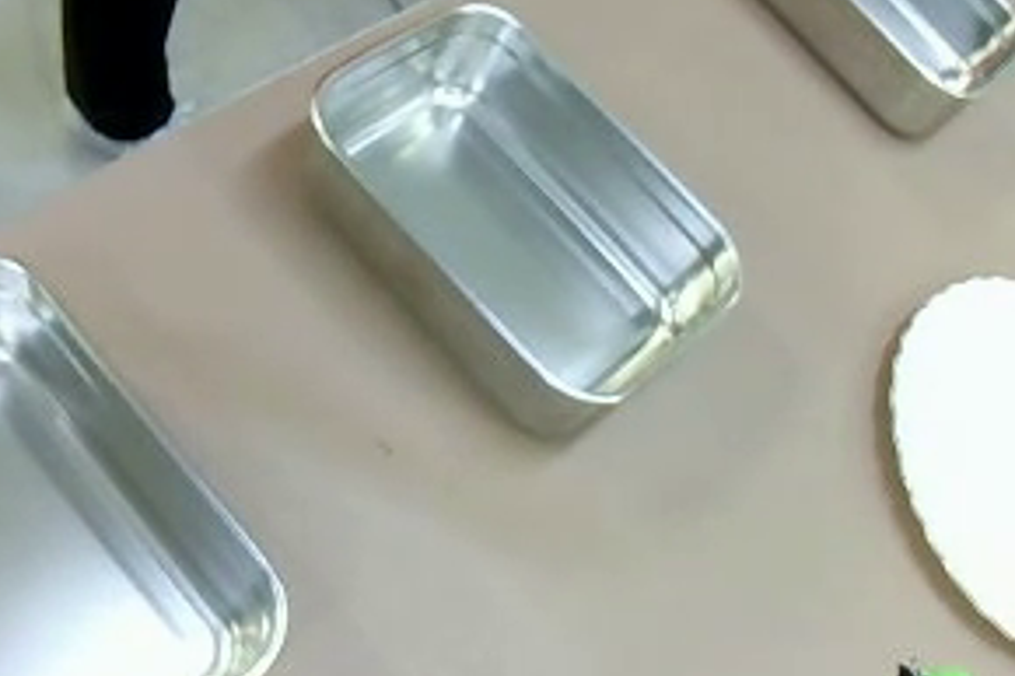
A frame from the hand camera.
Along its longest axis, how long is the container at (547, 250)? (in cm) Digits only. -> 18.9
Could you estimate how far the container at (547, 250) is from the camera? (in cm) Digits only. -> 59.2
